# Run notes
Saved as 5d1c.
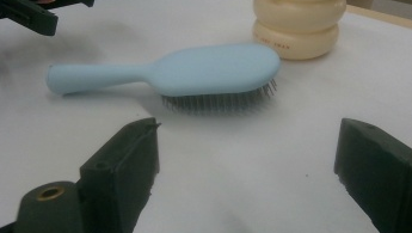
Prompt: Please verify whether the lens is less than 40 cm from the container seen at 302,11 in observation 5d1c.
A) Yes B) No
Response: A)

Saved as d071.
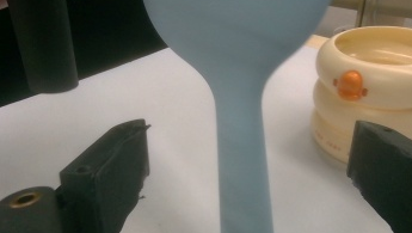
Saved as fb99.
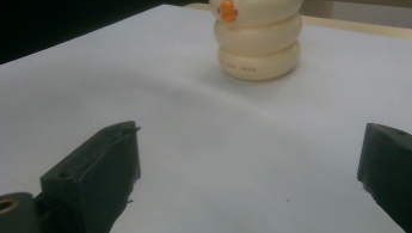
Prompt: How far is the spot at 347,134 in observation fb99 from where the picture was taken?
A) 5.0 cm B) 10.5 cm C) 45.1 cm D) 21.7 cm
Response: D)

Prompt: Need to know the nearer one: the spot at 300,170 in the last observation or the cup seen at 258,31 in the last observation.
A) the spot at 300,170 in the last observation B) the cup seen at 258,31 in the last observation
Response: A)

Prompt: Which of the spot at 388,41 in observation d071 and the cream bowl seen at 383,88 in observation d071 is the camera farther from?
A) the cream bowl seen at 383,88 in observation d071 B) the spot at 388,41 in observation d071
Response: B)

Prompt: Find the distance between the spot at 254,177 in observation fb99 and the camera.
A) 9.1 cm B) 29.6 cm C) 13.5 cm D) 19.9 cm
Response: D)

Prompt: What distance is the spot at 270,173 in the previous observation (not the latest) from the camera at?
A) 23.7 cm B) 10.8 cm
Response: A)

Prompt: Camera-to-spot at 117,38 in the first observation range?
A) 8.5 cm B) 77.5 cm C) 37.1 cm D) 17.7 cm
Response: C)

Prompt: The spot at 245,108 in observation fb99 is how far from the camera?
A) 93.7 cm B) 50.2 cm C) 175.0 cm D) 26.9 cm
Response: D)

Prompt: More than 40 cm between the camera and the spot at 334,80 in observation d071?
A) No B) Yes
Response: A)

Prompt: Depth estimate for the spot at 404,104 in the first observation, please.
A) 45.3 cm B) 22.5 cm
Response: B)

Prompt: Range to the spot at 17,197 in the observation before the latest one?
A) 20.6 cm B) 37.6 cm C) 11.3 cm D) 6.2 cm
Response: D)

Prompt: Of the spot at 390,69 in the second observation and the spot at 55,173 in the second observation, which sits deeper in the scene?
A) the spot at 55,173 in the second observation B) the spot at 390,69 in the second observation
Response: A)

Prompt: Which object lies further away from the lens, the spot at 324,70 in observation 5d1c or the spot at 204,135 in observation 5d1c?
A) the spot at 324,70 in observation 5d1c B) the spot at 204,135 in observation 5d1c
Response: A)

